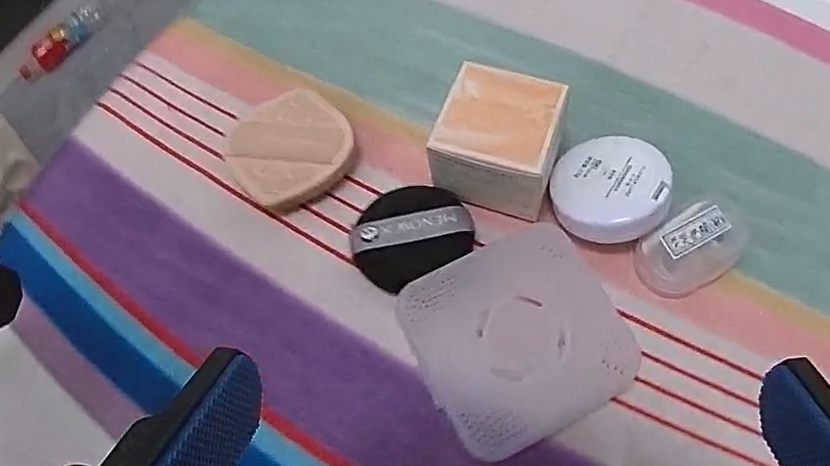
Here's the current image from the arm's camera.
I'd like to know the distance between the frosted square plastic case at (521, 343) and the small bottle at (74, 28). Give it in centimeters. Close to 117.6 cm.
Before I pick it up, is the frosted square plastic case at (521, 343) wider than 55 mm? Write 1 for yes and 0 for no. 1
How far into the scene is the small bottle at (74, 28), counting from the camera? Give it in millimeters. About 946 mm from the camera.
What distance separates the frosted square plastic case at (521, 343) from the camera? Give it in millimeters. That's 232 mm.
